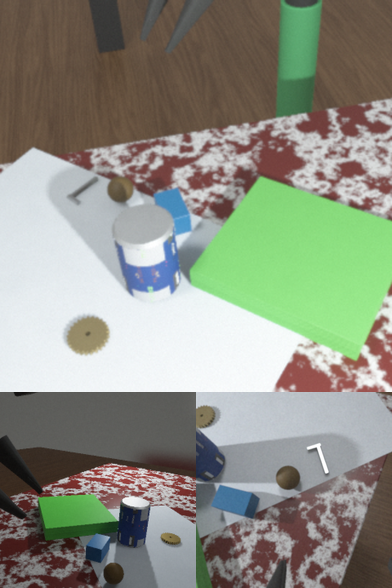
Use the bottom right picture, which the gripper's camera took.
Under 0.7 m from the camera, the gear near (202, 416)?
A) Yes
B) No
A
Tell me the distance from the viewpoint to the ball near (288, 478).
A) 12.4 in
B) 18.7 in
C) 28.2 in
A
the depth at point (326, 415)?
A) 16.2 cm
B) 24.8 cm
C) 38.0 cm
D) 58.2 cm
C
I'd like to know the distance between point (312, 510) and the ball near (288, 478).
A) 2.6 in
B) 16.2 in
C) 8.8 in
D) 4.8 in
A
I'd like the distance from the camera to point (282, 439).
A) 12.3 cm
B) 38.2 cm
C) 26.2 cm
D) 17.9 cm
B
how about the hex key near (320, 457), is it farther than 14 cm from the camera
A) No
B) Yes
B
